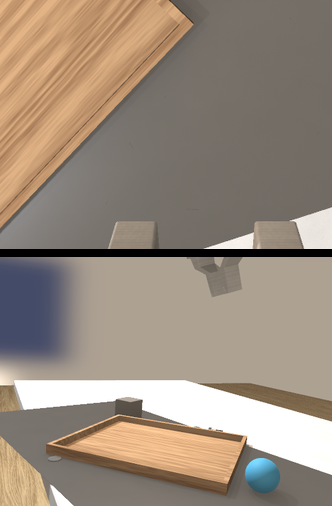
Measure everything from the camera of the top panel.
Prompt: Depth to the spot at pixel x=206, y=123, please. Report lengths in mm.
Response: About 337 mm.

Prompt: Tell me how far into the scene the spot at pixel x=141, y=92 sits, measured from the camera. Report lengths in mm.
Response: Roughly 333 mm from the viewpoint.

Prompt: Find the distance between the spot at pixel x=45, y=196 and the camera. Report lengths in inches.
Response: 14.0 in from the camera.

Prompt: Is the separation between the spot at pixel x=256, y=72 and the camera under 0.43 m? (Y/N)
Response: Y

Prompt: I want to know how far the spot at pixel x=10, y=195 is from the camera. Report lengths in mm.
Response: Roughly 354 mm from the viewpoint.

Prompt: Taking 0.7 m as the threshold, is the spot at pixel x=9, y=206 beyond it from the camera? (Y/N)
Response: N

